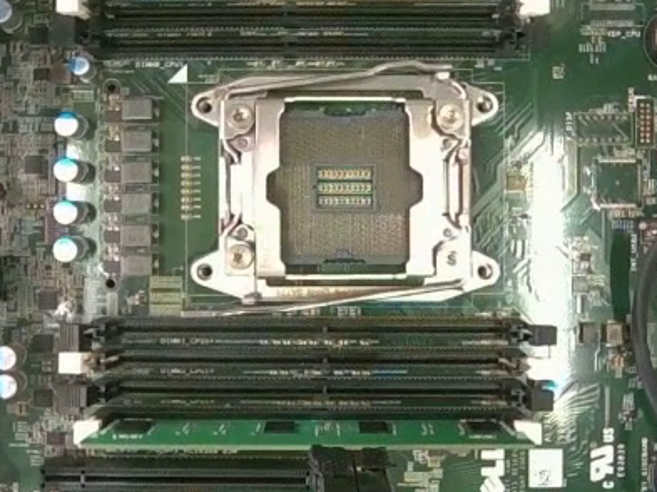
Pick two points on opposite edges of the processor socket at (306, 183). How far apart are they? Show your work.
Actual size ≈ 8.3 cm
Edge pixels: (219, 183), (470, 183)
Size in pixels = 470 - 219 = 251 px
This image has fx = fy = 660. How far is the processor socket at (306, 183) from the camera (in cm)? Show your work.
Distance = focal length · actual size / size in pixels = 660 · 8.3 / 251 = 21.8 cm
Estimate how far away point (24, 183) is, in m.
0.22
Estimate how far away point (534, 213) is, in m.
0.22
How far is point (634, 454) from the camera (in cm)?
22.1
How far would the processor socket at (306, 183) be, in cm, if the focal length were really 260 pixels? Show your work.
Distance = focal length · actual size / size in pixels = 260 · 8.3 / 251 = 8.6 cm
